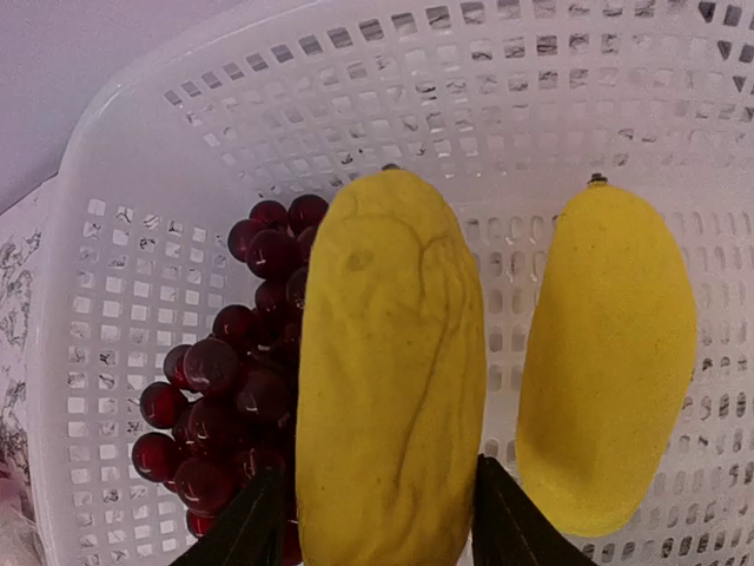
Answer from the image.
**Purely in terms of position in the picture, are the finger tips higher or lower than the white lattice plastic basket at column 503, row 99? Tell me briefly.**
The finger tips are lower in the picture.

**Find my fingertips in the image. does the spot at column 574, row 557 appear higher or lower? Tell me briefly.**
In the image, the spot at column 574, row 557 appears lower than the fingertips.

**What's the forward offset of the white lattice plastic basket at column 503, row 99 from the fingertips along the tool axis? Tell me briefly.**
Roughly 0.08 m ahead of the tips.

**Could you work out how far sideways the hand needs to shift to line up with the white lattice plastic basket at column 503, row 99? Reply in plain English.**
0.05 m right to line up with the white lattice plastic basket at column 503, row 99.

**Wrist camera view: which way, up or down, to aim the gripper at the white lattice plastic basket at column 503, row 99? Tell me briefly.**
Up in the wrist-cam view.

